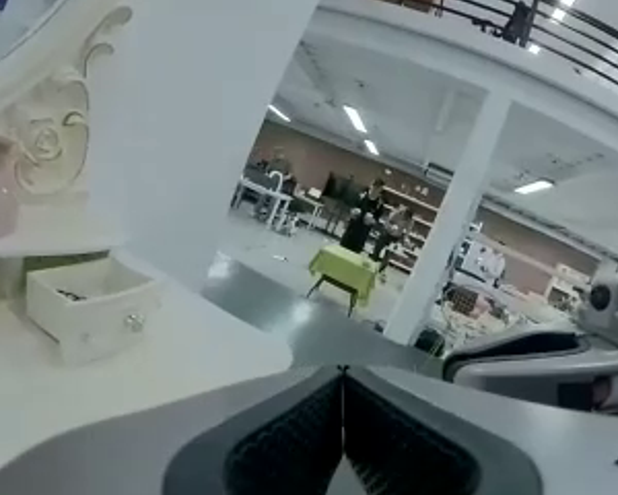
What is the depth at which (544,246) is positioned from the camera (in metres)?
3.911

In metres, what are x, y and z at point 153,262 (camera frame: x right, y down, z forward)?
(-0.389, 0.043, 0.756)

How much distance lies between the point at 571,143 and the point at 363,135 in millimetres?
2962

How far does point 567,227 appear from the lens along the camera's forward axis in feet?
12.269

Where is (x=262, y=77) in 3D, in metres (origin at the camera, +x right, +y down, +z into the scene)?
(-0.142, -0.479, 0.810)

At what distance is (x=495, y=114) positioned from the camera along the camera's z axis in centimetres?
219.7

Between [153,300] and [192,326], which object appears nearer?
[153,300]

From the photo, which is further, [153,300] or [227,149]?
[227,149]

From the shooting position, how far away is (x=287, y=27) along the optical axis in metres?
0.784

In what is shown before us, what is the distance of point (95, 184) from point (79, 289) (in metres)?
0.196

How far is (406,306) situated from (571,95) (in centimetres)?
245.4

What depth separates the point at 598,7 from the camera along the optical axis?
2623 mm

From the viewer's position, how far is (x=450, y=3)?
2.460 meters

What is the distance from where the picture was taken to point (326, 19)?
254.1 centimetres

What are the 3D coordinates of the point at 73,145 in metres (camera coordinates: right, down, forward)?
(-0.364, -0.145, 0.409)

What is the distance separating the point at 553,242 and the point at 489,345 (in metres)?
5.124

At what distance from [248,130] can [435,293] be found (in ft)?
7.489

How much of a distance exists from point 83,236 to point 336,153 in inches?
184.80

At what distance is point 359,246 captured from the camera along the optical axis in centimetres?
471.3

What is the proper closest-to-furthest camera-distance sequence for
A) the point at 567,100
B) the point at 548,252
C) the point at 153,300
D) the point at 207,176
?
the point at 153,300 → the point at 207,176 → the point at 567,100 → the point at 548,252

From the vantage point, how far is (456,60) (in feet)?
7.375

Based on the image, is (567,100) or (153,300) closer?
(153,300)

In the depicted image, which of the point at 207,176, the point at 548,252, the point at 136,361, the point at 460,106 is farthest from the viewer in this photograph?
the point at 548,252
